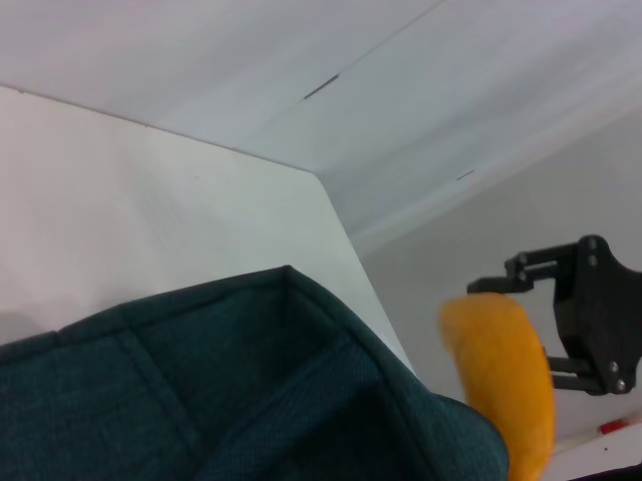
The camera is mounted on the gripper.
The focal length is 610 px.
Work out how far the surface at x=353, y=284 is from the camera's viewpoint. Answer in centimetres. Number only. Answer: 79.3
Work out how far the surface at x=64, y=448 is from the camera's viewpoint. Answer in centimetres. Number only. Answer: 29.8
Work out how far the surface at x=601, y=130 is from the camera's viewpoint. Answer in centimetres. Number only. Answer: 130.4
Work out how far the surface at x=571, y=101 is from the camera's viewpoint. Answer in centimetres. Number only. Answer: 101.5
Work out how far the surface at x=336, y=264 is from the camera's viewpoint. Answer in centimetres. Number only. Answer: 77.9
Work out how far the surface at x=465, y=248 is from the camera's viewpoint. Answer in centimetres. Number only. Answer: 141.5
